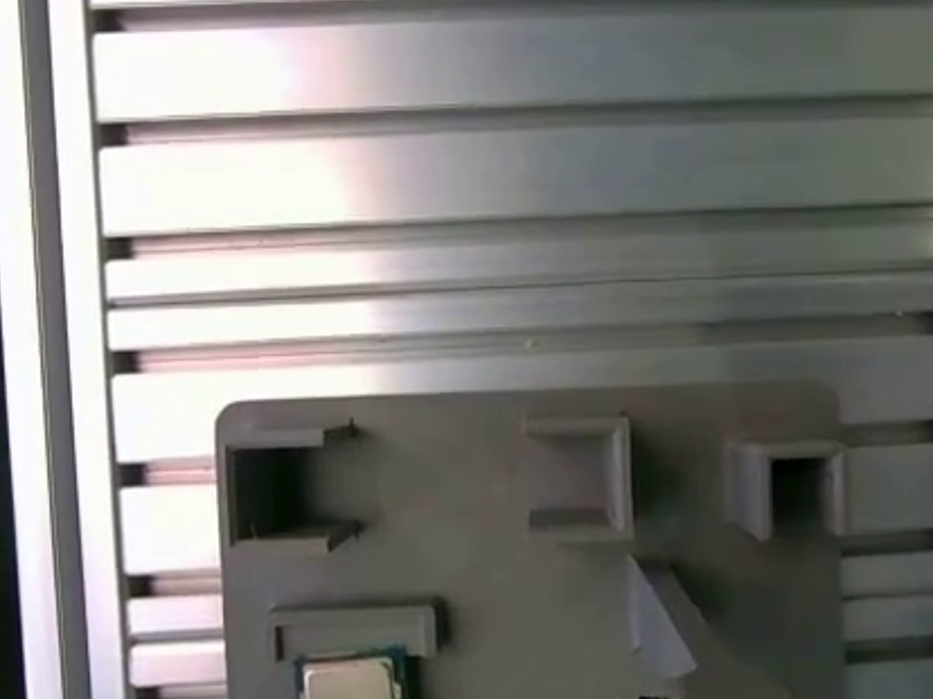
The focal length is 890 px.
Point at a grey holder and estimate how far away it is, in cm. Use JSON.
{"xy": [575, 456], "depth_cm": 31.3}
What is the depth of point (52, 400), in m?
0.313
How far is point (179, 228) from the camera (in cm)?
31.2
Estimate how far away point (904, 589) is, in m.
0.328
